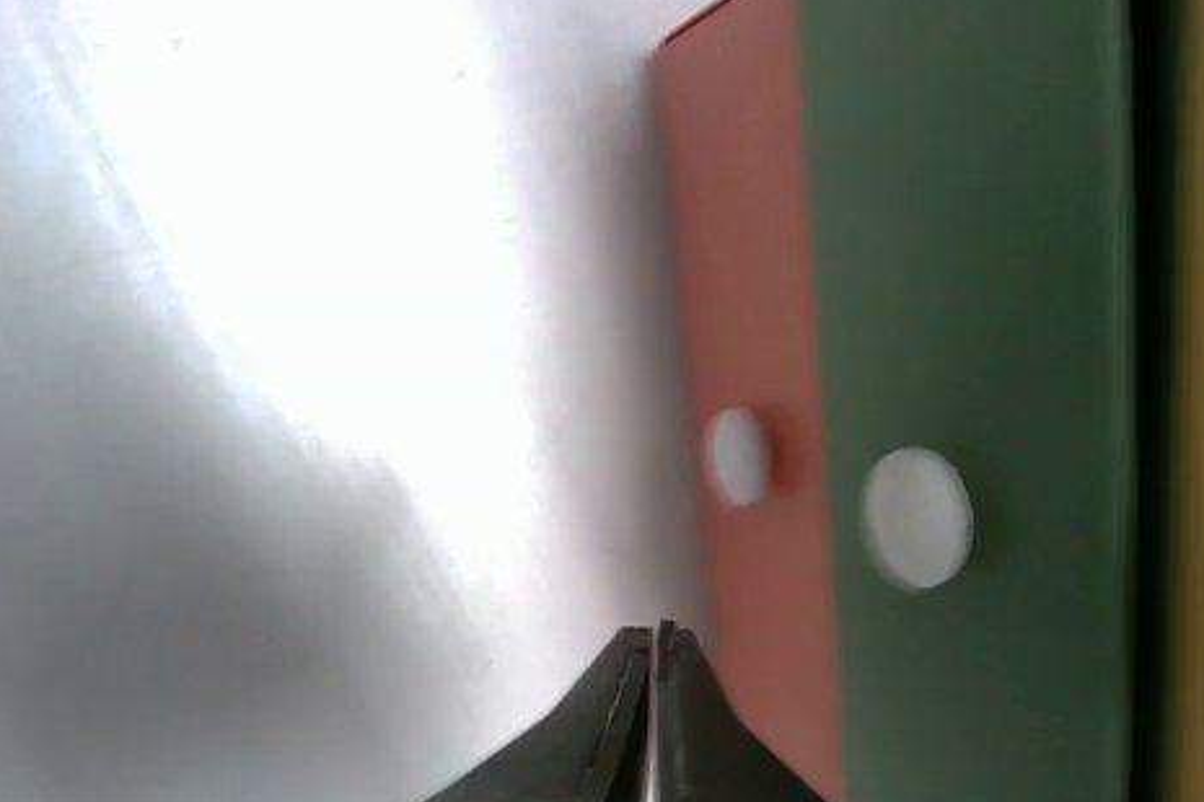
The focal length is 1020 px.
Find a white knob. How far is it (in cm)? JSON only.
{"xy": [917, 508], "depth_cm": 16.4}
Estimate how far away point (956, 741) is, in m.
0.18
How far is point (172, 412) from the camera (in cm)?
20.8
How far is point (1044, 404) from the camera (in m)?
0.14
